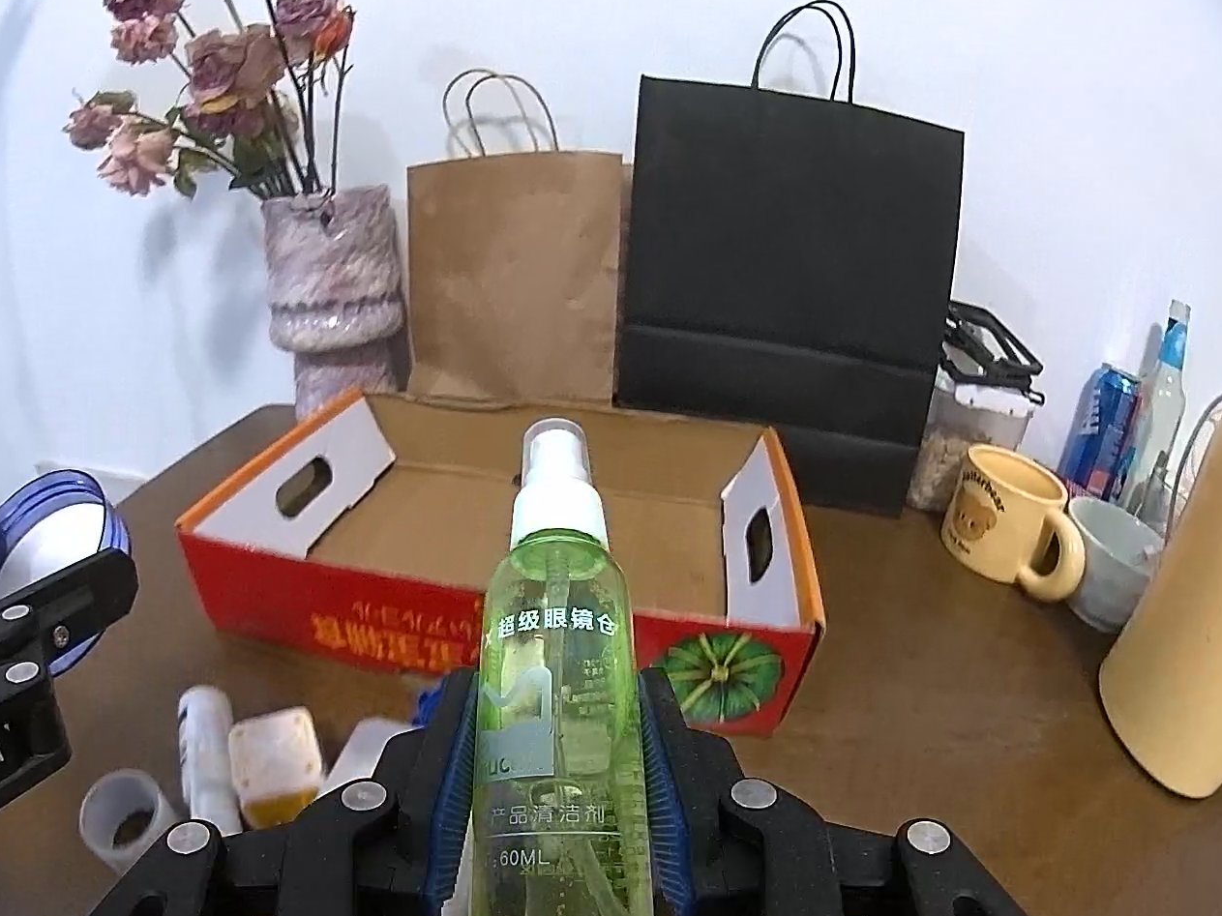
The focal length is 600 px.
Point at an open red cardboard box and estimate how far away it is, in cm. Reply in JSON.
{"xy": [438, 513], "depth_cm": 42.6}
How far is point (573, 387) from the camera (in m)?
0.494
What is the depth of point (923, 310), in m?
0.359
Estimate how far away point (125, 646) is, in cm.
28.7
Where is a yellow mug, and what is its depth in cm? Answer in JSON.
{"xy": [1006, 522], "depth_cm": 34.2}
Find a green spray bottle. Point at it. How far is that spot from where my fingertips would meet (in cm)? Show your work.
Where the fingertips would meet: at (564, 689), depth ≈ 12.9 cm
Green spray bottle: at (561, 721), depth ≈ 9.4 cm
Ahead = object depth - fingertip depth = 9.4 - 12.9 = -3.5 cm
Right of the fingertips ≈ -0.1 cm
Down from the fingertips ≈ -0.5 cm
Straight-line distance = sqrt(ahead^2 + right^2 + down^2) = sqrt((-3.5)^2 + (-0.1)^2 + (-0.5)^2) = 3.5 cm
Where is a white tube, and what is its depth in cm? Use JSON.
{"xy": [204, 741], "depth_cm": 21.0}
